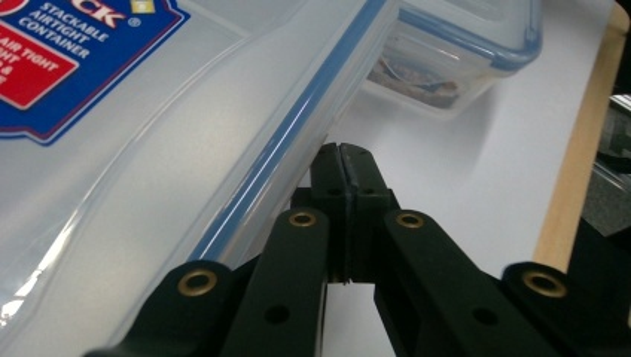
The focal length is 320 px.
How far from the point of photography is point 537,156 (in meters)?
0.185

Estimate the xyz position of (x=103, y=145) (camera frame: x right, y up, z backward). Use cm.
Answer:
(-7.8, 1.2, -11.9)

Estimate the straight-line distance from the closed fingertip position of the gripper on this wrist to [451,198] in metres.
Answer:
0.074

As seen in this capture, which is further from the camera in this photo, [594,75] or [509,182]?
[594,75]

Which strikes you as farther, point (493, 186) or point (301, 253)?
point (493, 186)

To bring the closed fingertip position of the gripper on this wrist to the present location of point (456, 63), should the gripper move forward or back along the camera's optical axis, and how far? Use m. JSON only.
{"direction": "forward", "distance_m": 0.026}

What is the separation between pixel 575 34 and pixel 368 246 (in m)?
0.282

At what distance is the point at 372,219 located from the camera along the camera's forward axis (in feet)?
0.279

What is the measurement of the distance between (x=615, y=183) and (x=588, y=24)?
115.4 centimetres

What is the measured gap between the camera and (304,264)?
64mm

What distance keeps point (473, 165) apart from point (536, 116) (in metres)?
0.068

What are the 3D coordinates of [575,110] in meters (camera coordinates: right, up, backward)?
(0.171, 0.044, -0.209)

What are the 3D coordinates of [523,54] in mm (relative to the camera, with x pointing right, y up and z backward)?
(86, 51, -131)

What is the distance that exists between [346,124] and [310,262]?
10.9 centimetres

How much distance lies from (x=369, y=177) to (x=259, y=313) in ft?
0.176

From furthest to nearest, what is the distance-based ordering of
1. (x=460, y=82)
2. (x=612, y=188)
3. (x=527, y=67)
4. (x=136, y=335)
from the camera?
1. (x=612, y=188)
2. (x=527, y=67)
3. (x=460, y=82)
4. (x=136, y=335)

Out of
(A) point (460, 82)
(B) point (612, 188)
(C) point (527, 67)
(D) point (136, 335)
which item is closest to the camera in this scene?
(D) point (136, 335)

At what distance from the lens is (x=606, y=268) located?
0.286m

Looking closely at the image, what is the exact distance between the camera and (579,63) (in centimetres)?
23.4

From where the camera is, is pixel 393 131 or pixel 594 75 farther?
pixel 594 75

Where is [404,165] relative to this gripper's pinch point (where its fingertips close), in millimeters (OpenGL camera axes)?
(34, 13, -48)

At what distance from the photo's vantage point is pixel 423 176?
0.160m

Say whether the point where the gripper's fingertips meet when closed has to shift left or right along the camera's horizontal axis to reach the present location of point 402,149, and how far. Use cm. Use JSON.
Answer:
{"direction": "right", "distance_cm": 3.4}

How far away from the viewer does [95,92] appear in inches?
5.10

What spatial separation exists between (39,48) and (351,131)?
0.456ft

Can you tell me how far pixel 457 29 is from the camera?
12.8 cm

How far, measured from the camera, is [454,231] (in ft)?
0.497
